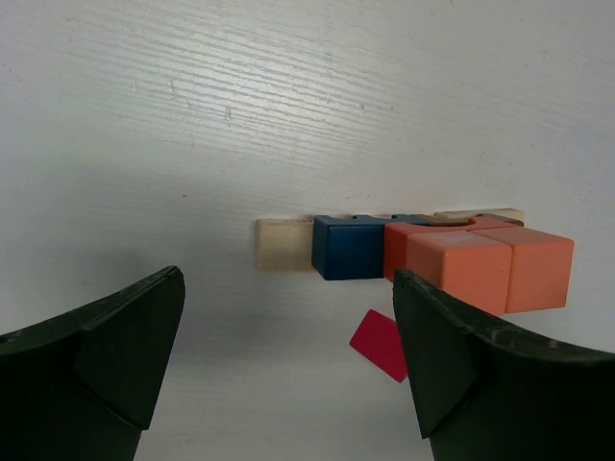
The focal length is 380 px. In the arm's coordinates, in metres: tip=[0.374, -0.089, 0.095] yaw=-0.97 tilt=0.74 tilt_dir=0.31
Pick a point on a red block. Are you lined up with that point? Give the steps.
Red block: at (377, 340)
Going straight down, the gripper lands at: (260, 242)
Error right in the image: about 0.077 m
Error up in the image: about -0.071 m
Image right, in the arm's axes = (cos(yaw), sin(yaw)) = (cos(-0.97), sin(-0.97)) = (0.565, -0.825)
Image up, in the arm's axes = (-sin(yaw), cos(yaw)) = (0.825, 0.565)
Move = error right * image right + error up * image up = 0.077 * (0.565, -0.825) + (-0.071) * (0.825, 0.565) = (-0.015, -0.104) m
New position = tip + move = (0.374, -0.089) + (-0.015, -0.104) = (0.359, -0.193) m
Distance to move = sqrt((-0.015)^2 + (-0.104)^2) = 0.105 m
Lined up (within 0.02 m)? 0.105 >= 0.02, so no
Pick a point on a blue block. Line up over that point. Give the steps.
Blue block: at (347, 245)
Going straight down, the gripper lands at: (260, 242)
Error right in the image: about 0.041 m
Error up in the image: about 0.003 m
Image right, in the arm's axes = (cos(yaw), sin(yaw)) = (cos(-0.97), sin(-0.97)) = (0.565, -0.825)
Image up, in the arm's axes = (-sin(yaw), cos(yaw)) = (0.825, 0.565)
Move = error right * image right + error up * image up = 0.041 * (0.565, -0.825) + 0.003 * (0.825, 0.565) = (0.026, -0.032) m
New position = tip + move = (0.374, -0.089) + (0.026, -0.032) = (0.400, -0.121) m
Distance to move = sqrt(0.026^2 + (-0.032)^2) = 0.041 m
Lined up already (within 0.02 m)? 0.041 >= 0.02, so no
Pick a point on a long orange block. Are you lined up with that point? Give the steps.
Long orange block: at (396, 232)
Going straight down, the gripper lands at: (260, 242)
Error right in the image: about 0.059 m
Error up in the image: about 0.012 m
Image right, in the arm's axes = (cos(yaw), sin(yaw)) = (cos(-0.97), sin(-0.97)) = (0.565, -0.825)
Image up, in the arm's axes = (-sin(yaw), cos(yaw)) = (0.825, 0.565)
Move = error right * image right + error up * image up = 0.059 * (0.565, -0.825) + 0.012 * (0.825, 0.565) = (0.043, -0.042) m
New position = tip + move = (0.374, -0.089) + (0.043, -0.042) = (0.417, -0.131) m
Distance to move = sqrt(0.043^2 + (-0.042)^2) = 0.060 m
Lined up (within 0.02 m)? 0.060 >= 0.02, so no
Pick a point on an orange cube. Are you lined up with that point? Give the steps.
Orange cube: at (541, 268)
Going straight down, the gripper lands at: (260, 242)
Error right in the image: about 0.100 m
Error up in the image: about 0.003 m
Image right, in the arm's axes = (cos(yaw), sin(yaw)) = (cos(-0.97), sin(-0.97)) = (0.565, -0.825)
Image up, in the arm's axes = (-sin(yaw), cos(yaw)) = (0.825, 0.565)
Move = error right * image right + error up * image up = 0.100 * (0.565, -0.825) + 0.003 * (0.825, 0.565) = (0.059, -0.081) m
New position = tip + move = (0.374, -0.089) + (0.059, -0.081) = (0.433, -0.170) m
Distance to move = sqrt(0.059^2 + (-0.081)^2) = 0.100 m
Lined up (within 0.02 m)? 0.100 >= 0.02, so no
